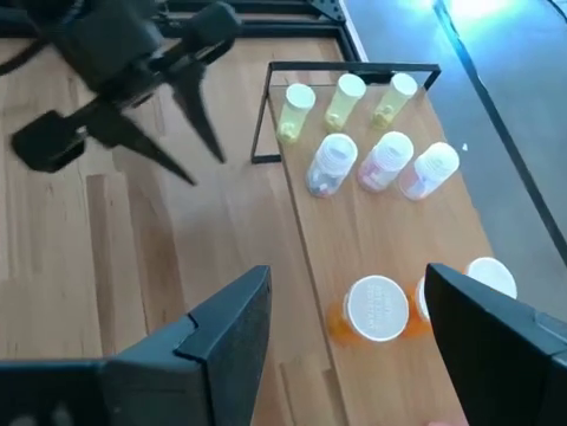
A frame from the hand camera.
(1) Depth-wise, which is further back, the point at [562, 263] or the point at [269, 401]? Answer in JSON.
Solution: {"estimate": "point at [562, 263]"}
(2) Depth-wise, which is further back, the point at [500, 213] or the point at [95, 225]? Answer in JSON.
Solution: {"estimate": "point at [500, 213]"}
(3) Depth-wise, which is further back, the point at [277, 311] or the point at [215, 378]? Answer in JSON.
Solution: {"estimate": "point at [277, 311]"}
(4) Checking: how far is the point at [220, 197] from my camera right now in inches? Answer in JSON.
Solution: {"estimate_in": 19.9}
